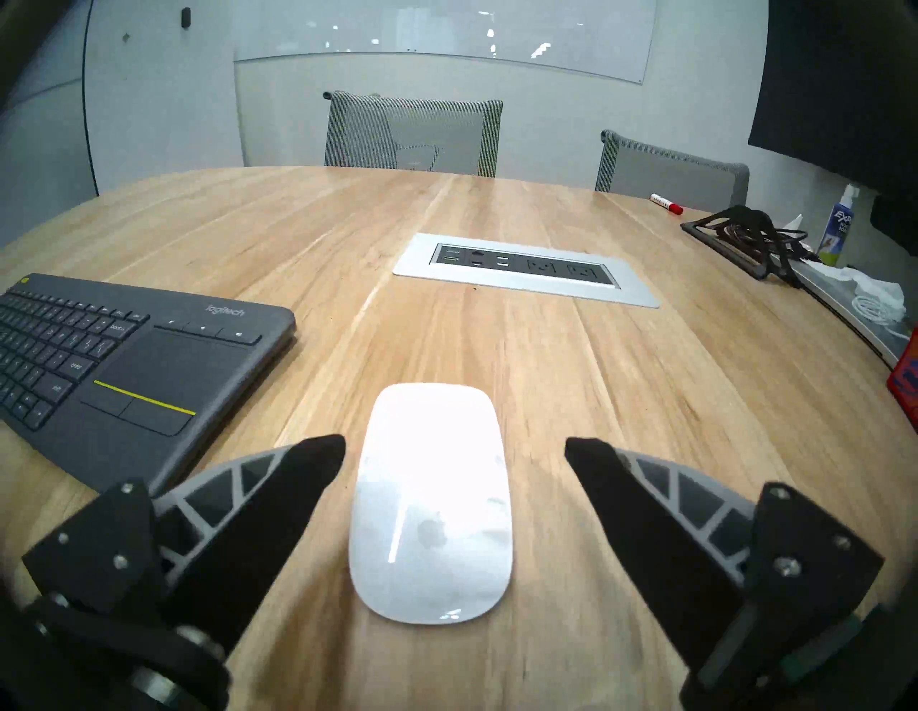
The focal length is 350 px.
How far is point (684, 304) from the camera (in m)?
0.320
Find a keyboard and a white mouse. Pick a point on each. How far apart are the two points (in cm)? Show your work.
Keyboard: at (119, 378), depth ≈ 15.4 cm
White mouse: at (431, 526), depth ≈ 12.4 cm
Offset in the image plane ≈ 17.5 cm
Depth offset = 15.4 - 12.4 = 3.0 cm
Total distance = √(offset in the image plane² + depth offset²) = √(17.5² + 3.0²) = 17.8 cm
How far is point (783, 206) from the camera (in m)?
2.175
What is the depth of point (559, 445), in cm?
16.9
